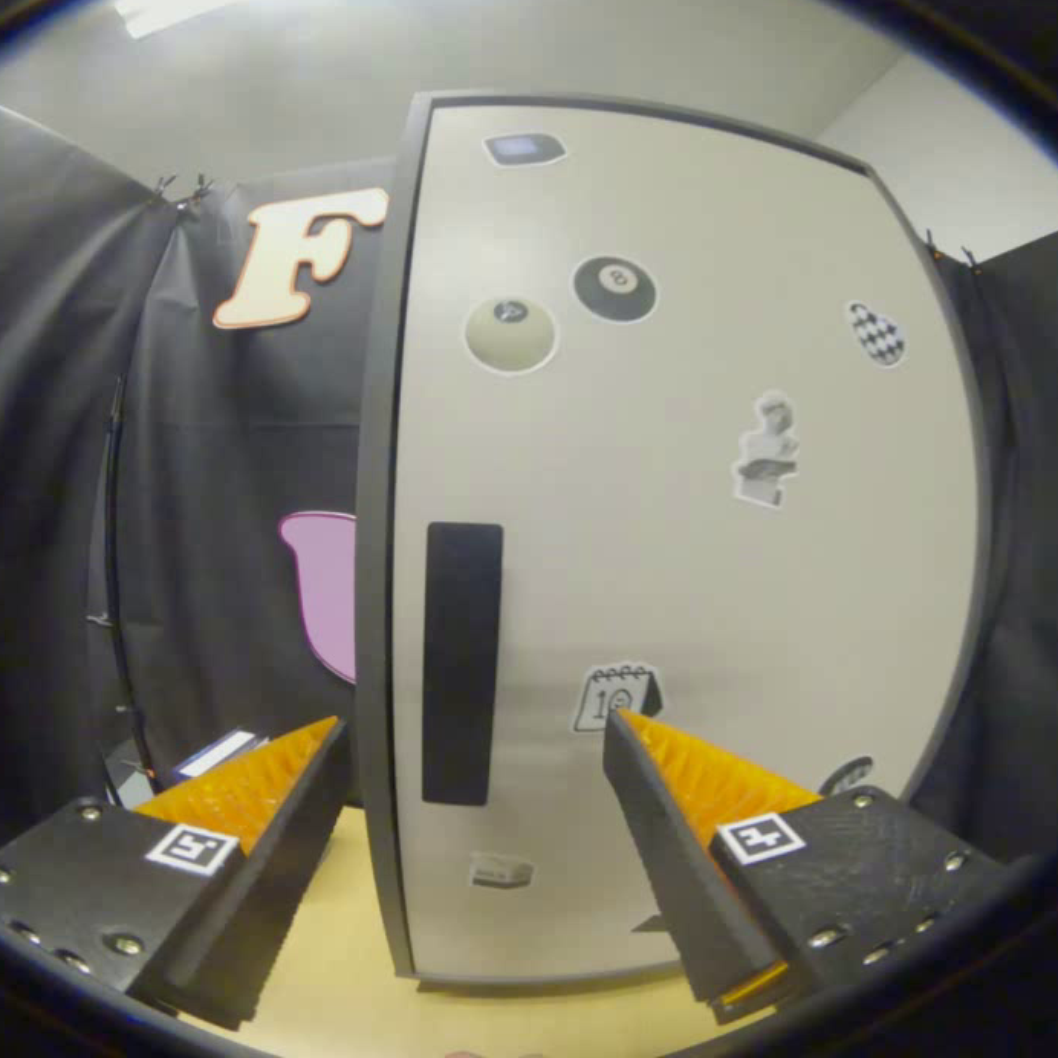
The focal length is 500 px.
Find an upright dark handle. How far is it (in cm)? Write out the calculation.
Pixel: (460, 661)
Opposite edges: (422, 662), (497, 665)
Span in pixels = √((497 − 422)² + (665 − 662)²) = 75 px
Real span ≈ 3.3 cm
Depth = focal length × real span / span in pixels = 500 × 3.3 / 75 = 22.0 cm
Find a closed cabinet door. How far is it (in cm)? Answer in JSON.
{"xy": [684, 567], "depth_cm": 20.9}
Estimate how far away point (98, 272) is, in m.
0.571
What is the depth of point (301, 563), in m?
0.675
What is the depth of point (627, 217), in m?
0.210
